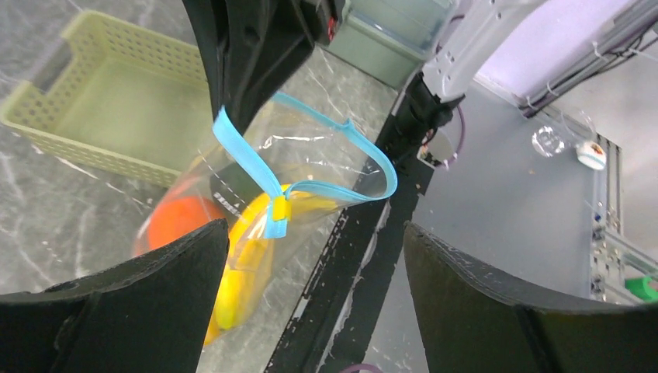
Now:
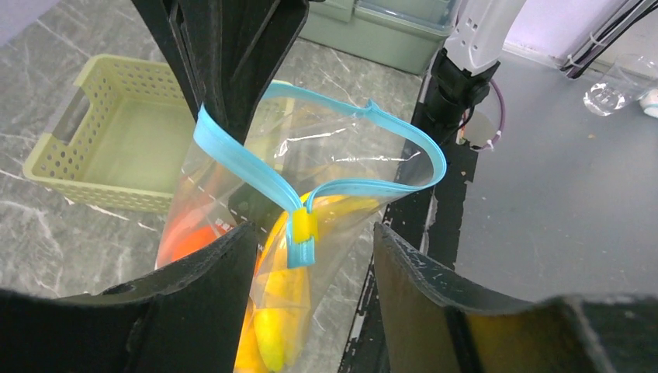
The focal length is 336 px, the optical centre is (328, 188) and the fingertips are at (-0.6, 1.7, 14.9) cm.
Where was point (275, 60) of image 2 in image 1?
[281, 80]
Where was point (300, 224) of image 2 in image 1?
[279, 207]
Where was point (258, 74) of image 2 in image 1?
[265, 89]
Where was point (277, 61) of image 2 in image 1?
[281, 81]
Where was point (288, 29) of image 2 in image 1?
[295, 60]
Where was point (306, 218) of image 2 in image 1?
[283, 204]
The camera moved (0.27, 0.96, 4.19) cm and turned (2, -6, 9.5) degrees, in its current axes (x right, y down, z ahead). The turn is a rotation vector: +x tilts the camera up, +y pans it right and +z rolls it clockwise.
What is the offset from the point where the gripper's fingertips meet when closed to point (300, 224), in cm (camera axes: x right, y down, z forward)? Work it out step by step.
In image 1: (279, 207)
Lens distortion: too large to triangulate
Estimated depth: about 14.5 cm
Right of the camera = (x - centre x) * depth / focal length = (300 - 328) * 14.5 / 336 = -1.2 cm
Down from the camera = (y - centre y) * depth / focal length = (224 - 188) * 14.5 / 336 = 1.6 cm
From the fingertips = (right, down, depth) - fingertips = (-1.2, 1.6, 14.5) - (-0.6, 1.7, 14.9) = (-0.6, -0.1, -0.4) cm
Would closing now pinch that exact spot? yes
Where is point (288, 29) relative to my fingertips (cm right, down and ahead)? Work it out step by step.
In image 1: (295, 60)
Lens distortion: small
With the camera's turn undone = (295, 60) rotated by (-2, 6, -9.5) degrees = (311, 78)
Parallax in y = 78 - 29 = 49 px
Pixels from centre = 78 - 188 = -110 px
Depth = (focal length * move down - pixels from centre * move ahead) / parallax = (336 * 0.96 - (-110) * 4.19) / 49 = (322.56 - (-460.9)) / 49 = 783.46 / 49 = 16.0 cm
Right of the camera = (x - centre x) * depth / focal length = (288 - 328) * 16.0 / 336 = -1.9 cm
Down from the camera = (y - centre y) * depth / focal length = (29 - 188) * 16.0 / 336 = -7.6 cm
From the fingertips = (right, down, depth) - fingertips = (-1.9, -7.6, 16.0) - (-0.6, 1.7, 14.9) = (-1.3, -9.3, 1.1) cm
Would closing now pinch that exact spot? no
